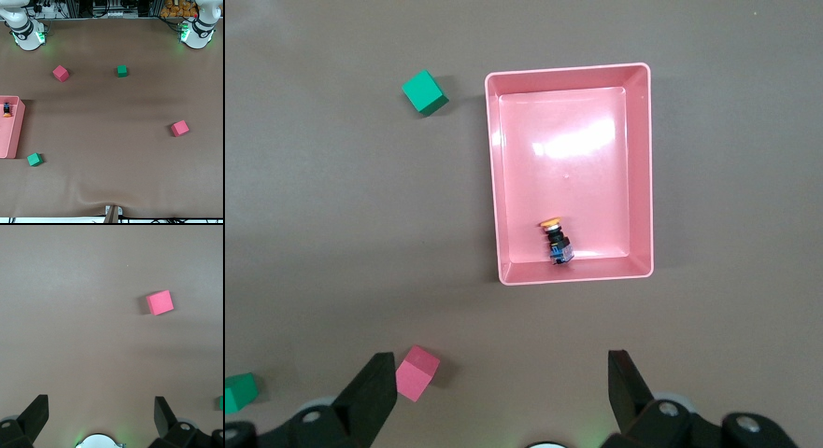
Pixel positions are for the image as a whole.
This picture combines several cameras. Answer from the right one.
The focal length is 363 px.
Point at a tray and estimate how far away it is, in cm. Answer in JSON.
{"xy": [571, 70], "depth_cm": 52.7}
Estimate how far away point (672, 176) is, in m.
0.634
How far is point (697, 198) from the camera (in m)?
0.638
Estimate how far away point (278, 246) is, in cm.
67.2
